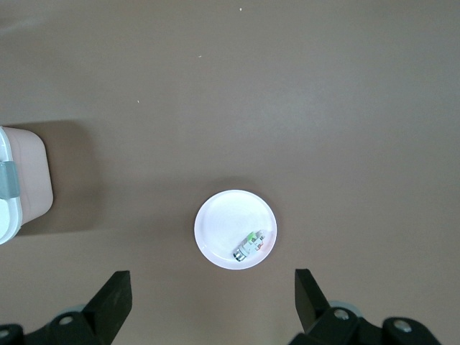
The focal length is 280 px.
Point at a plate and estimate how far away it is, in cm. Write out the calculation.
Pixel: (233, 213)
Endpoints: (195, 229), (276, 229)
Span in the image = 276 - 195 = 81 px
Physical span ≈ 18.3 cm
Distance from the camera = focal length × physical span / span in the image = 280 × 18.3 / 81 = 63.3 cm
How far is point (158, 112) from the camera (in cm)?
61.5
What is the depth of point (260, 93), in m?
0.605
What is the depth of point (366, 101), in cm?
60.0
